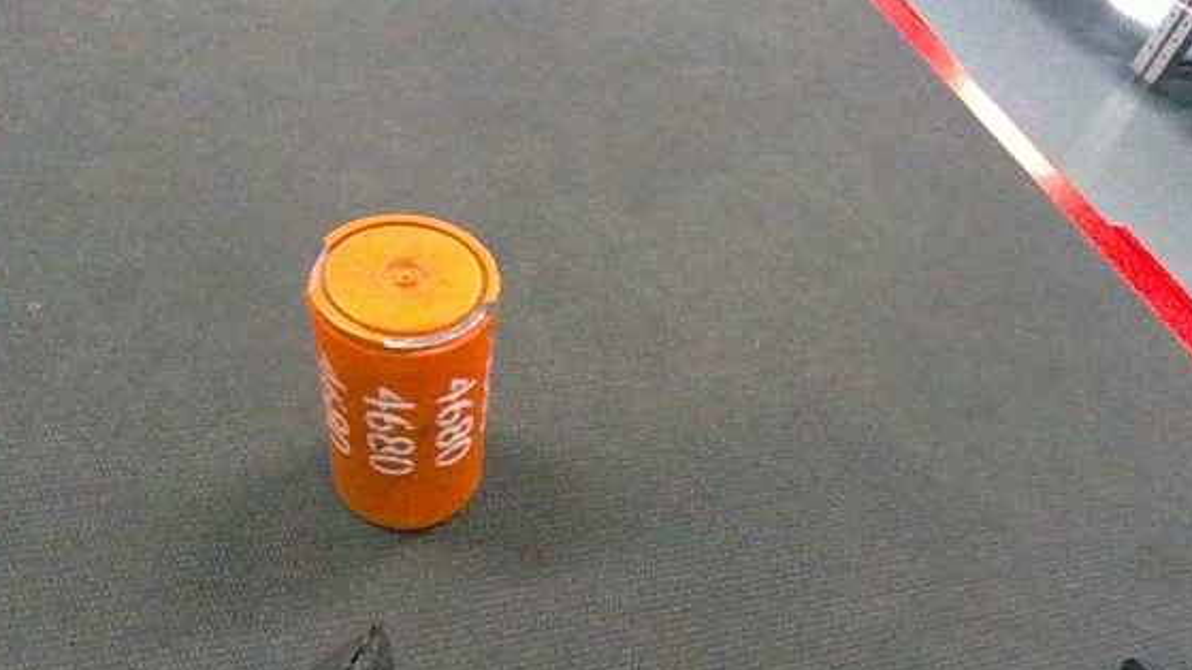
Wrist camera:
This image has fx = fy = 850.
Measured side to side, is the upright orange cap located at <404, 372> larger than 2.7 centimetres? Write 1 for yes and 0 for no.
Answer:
1
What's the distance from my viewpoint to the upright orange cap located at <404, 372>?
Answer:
I'd say 7.2 inches.
